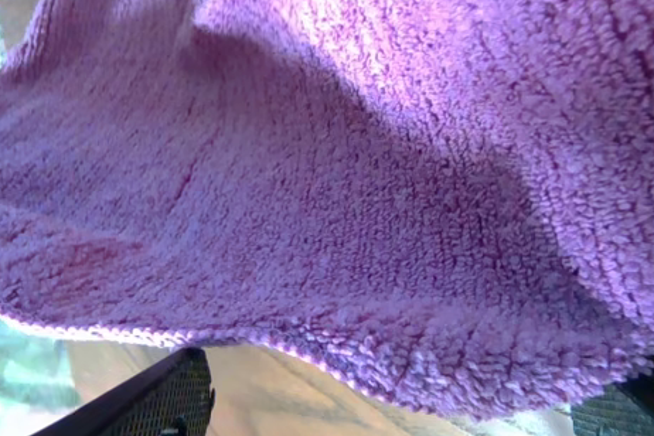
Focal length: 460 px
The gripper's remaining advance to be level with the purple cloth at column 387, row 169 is four centimetres.
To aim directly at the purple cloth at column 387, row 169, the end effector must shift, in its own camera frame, up.
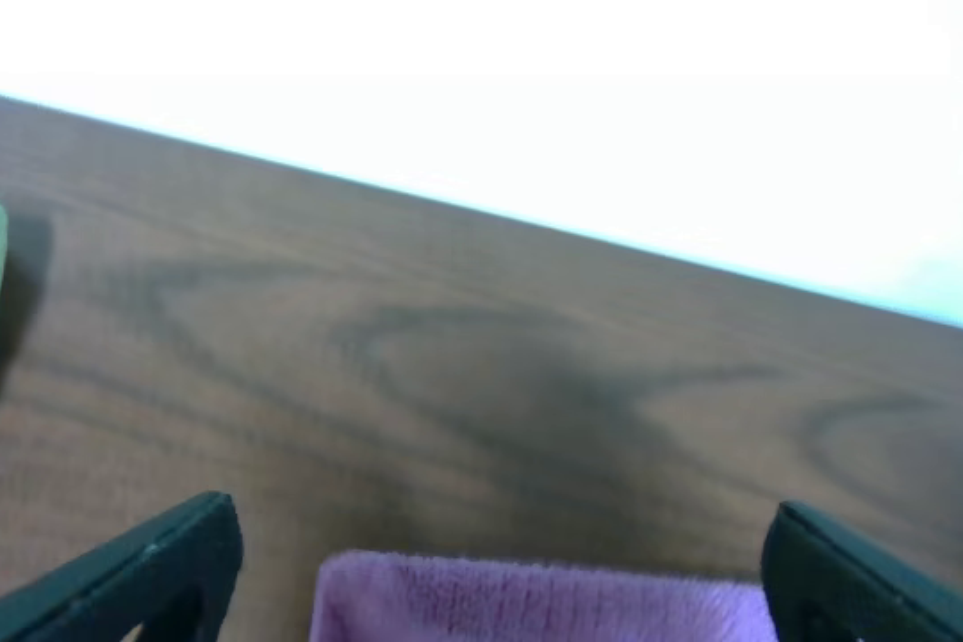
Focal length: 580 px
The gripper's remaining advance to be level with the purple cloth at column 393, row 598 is five centimetres.
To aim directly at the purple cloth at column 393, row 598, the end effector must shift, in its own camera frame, down.
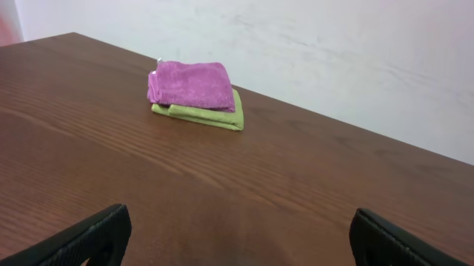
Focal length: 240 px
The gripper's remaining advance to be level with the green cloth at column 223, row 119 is thirty-three centimetres.
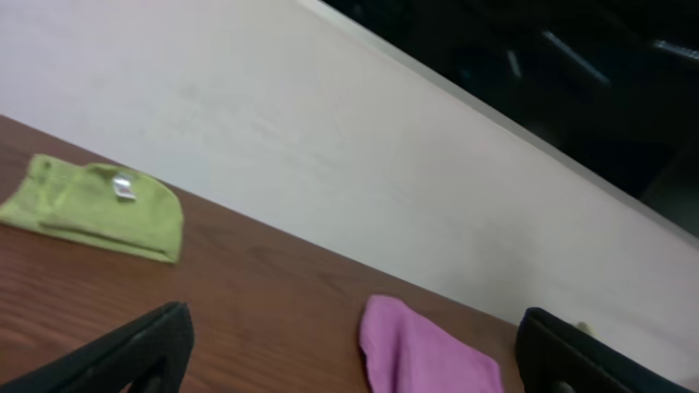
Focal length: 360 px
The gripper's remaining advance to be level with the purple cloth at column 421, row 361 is twenty-six centimetres.
